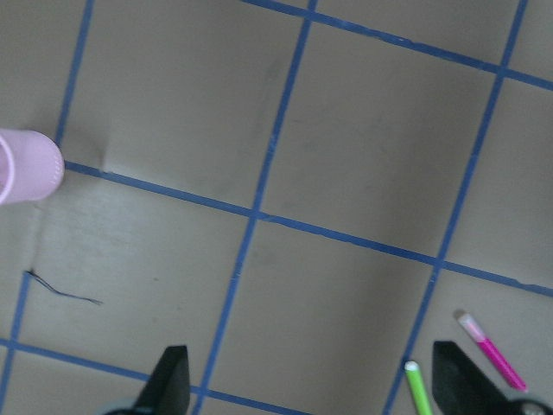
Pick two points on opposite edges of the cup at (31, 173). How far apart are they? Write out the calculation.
Real size ≈ 7.6 cm
Edge pixels: (31, 130), (31, 200)
Size in pixels = 200 − 130 = 70 px
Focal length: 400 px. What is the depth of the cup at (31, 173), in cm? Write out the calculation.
Distance from the camera = focal length × real size / size in pixels = 400 × 7.6 / 70 = 43.4 cm
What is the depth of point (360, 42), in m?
0.47
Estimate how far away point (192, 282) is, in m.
0.50
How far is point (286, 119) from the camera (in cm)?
47.6
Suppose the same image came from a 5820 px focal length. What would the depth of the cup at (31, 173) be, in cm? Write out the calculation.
Distance from the camera = focal length × real size / size in pixels = 5820 × 7.6 / 70 = 631.9 cm
